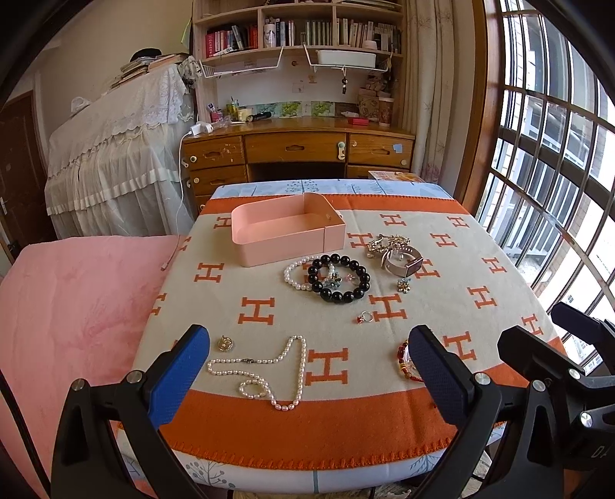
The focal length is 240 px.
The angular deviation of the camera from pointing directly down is 51 degrees.
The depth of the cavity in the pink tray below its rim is 4.4 centimetres.
